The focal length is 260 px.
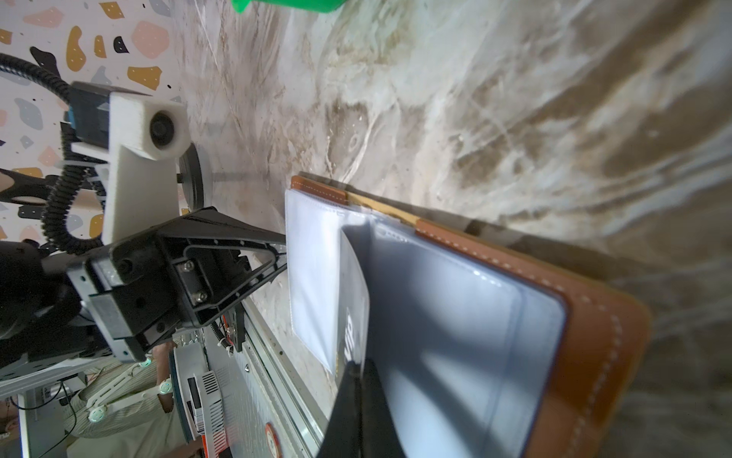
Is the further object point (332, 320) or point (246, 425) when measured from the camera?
point (246, 425)

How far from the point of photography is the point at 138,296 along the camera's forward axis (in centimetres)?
14.5

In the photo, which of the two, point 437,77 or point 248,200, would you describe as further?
point 248,200

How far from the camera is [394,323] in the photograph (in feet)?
0.330

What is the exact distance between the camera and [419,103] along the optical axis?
0.294 feet

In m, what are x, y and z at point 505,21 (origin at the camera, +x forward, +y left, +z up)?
(0.067, -0.038, 0.050)

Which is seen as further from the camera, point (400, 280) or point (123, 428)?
point (123, 428)

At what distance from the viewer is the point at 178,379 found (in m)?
0.635

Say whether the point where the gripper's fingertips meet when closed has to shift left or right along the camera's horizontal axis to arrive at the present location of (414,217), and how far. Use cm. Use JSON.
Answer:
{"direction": "right", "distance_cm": 2.1}

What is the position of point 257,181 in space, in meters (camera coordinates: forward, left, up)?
(0.223, 0.089, 0.037)

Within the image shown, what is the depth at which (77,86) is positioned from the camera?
0.137 meters

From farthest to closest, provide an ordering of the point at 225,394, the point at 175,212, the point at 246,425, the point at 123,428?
the point at 123,428 → the point at 225,394 → the point at 246,425 → the point at 175,212

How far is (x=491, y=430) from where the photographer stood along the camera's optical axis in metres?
0.075

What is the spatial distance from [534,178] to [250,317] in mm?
313

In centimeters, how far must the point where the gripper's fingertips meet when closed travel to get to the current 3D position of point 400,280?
3.5

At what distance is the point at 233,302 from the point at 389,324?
0.116 meters

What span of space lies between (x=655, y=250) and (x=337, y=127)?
115 millimetres

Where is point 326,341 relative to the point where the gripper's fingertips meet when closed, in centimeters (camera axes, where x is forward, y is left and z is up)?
(4.4, 1.7, -0.8)

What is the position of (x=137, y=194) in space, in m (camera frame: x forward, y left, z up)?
(0.158, 0.137, 0.019)

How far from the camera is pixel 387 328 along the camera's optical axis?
4.09 inches

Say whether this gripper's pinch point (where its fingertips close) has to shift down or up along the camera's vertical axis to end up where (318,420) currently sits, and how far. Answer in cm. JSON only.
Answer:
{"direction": "down", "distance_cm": 8.7}

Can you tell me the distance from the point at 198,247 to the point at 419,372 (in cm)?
14.1

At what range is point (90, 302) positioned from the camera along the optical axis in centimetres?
13.6

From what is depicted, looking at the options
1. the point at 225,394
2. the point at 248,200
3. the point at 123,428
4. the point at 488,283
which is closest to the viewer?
the point at 488,283

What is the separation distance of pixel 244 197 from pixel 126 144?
0.403 ft

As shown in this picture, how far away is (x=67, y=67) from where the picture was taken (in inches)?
17.44

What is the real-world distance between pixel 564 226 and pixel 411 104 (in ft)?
0.195
